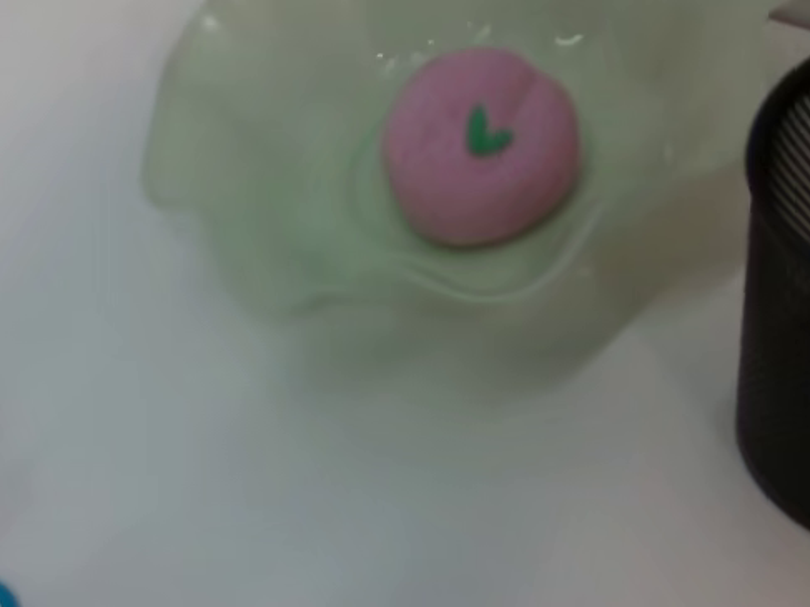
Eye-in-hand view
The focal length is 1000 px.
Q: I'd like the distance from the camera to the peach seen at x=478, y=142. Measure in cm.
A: Somewhere near 32.8 centimeters.
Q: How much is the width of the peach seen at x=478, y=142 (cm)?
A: Around 6.4 centimeters across.
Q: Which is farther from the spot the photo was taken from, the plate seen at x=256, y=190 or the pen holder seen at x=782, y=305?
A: The plate is deeper.
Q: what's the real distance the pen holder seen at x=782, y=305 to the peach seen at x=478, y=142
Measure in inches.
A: About 5.3 inches.
